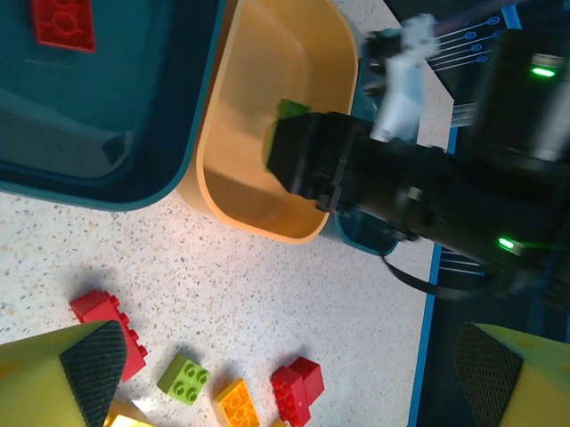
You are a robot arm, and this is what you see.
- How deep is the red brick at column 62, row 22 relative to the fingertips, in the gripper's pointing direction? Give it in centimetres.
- The red brick at column 62, row 22: 17.9 cm.
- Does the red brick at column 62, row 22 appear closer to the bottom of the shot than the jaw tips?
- No.
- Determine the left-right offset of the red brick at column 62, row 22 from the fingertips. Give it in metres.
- Just about 0.146 m to the left.
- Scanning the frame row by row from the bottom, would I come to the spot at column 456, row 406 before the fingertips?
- Yes.
